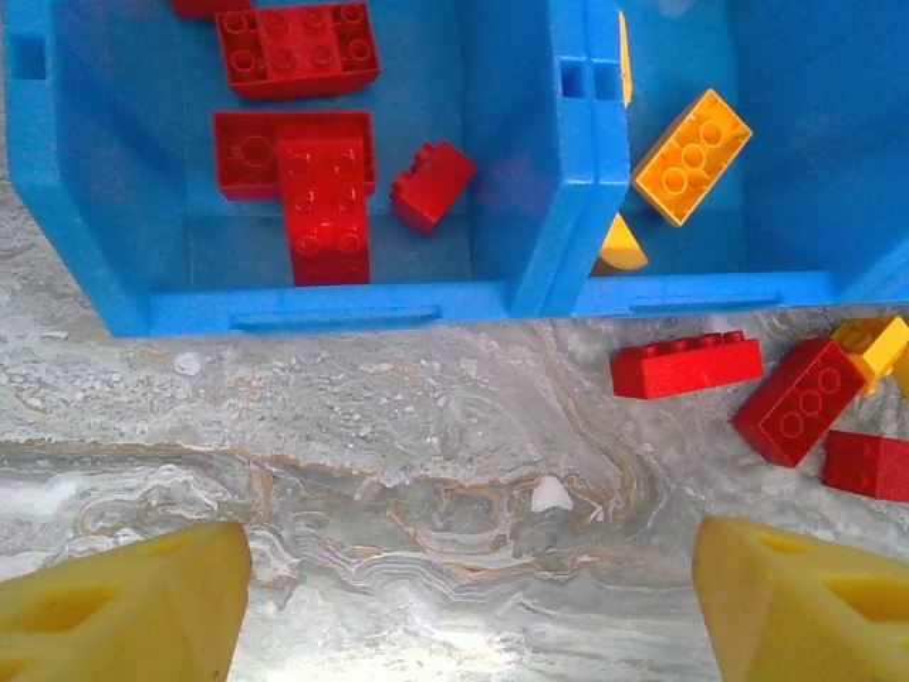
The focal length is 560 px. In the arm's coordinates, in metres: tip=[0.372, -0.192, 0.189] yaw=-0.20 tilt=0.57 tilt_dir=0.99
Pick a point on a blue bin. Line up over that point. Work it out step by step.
Blue bin: at (115, 81)
Where the gripper would land: (386, 445)
Offset right in the picture ≈ -0.092 m
Offset up in the picture ≈ 0.123 m
Picture right, in the arm's axes = (cos(yaw), sin(yaw)) = (cos(-0.20), sin(-0.20)) = (0.980, -0.199)
Picture up, in the arm's axes = (-sin(yaw), cos(yaw)) = (0.199, 0.980)
Move = offset right * picture right + offset up * picture up = -0.092 * (0.980, -0.199) + 0.123 * (0.199, 0.980) = (-0.066, 0.139) m
Target = tip + move = (0.372, -0.192) + (-0.066, 0.139) = (0.306, -0.053) m
Distance to move = sqrt((-0.066)^2 + 0.139^2) = 0.154 m
Lined up to begin with (within 0.02 m)? 0.154 >= 0.02, so no
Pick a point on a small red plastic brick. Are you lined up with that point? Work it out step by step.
Small red plastic brick: at (815, 382)
Where the gripper would land: (386, 445)
Offset right in the picture ≈ 0.218 m
Offset up in the picture ≈ 0.028 m
Picture right, in the arm's axes = (cos(yaw), sin(yaw)) = (cos(-0.20), sin(-0.20)) = (0.980, -0.199)
Picture up, in the arm's axes = (-sin(yaw), cos(yaw)) = (0.199, 0.980)
Move = offset right * picture right + offset up * picture up = 0.218 * (0.980, -0.199) + 0.028 * (0.199, 0.980) = (0.219, -0.016) m
Target = tip + move = (0.372, -0.192) + (0.219, -0.016) = (0.591, -0.208) m
Distance to move = sqrt(0.219^2 + (-0.016)^2) = 0.220 m
Lined up (within 0.02 m)? 0.220 >= 0.02, so no
